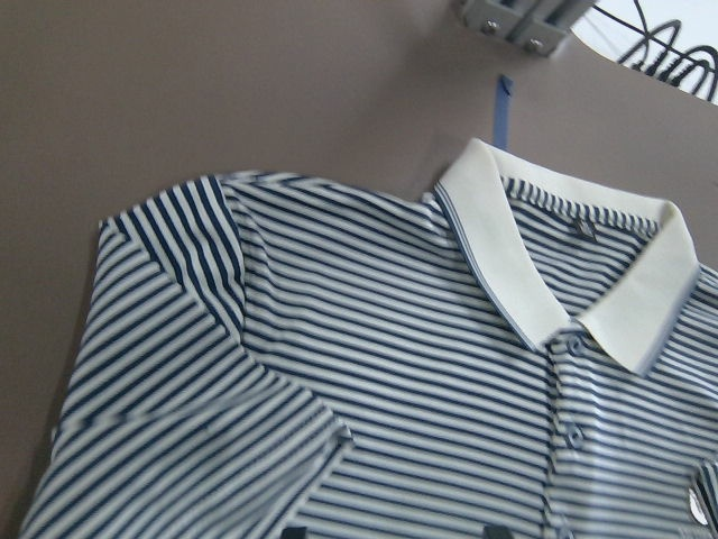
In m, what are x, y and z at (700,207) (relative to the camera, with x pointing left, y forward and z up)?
(-0.263, 0.401, 0.050)

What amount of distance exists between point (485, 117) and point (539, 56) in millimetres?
84

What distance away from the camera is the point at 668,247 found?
36.9cm

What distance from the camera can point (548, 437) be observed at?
0.28m

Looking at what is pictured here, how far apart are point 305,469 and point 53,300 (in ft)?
0.41

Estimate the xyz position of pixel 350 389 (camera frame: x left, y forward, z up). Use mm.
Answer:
(4, 246, -55)

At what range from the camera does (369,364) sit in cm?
25.3

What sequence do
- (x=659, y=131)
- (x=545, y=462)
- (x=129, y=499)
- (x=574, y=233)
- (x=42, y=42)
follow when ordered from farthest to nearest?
(x=659, y=131) → (x=574, y=233) → (x=545, y=462) → (x=42, y=42) → (x=129, y=499)

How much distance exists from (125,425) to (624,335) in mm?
285

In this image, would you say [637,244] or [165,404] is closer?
[165,404]

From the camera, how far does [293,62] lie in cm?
29.4

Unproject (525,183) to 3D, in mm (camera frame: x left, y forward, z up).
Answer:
(-106, 334, 57)

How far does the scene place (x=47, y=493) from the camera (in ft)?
0.62

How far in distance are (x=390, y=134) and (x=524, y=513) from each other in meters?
0.22

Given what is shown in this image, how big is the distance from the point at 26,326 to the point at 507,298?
23.2 centimetres

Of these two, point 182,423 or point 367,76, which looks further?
point 367,76

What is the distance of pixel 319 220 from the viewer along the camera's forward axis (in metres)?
0.27

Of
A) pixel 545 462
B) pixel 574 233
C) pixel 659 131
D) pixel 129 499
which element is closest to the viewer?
pixel 129 499

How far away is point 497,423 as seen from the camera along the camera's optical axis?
270 mm

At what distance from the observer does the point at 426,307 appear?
10.87 inches

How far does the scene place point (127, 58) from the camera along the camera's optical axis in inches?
10.07

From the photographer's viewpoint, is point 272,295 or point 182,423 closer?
point 182,423

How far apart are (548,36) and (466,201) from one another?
16.9 cm
